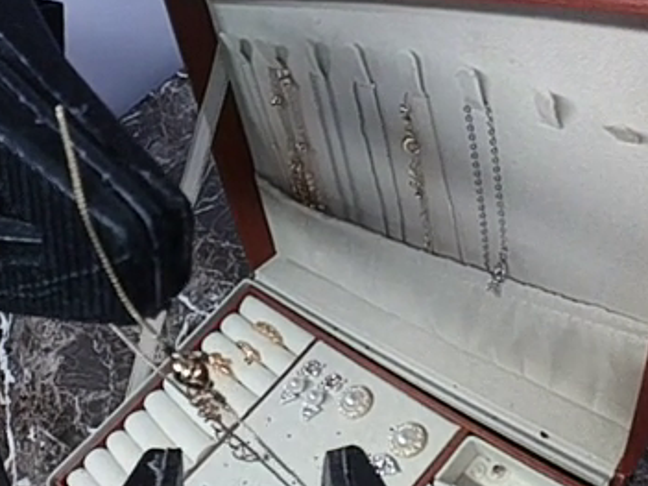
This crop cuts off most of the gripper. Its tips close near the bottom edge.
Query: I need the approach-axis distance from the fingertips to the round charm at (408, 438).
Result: around 10.0 cm
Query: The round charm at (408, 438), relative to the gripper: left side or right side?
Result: right
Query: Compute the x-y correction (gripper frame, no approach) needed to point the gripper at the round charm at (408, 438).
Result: 6.4 cm to the right, then 11.9 cm down
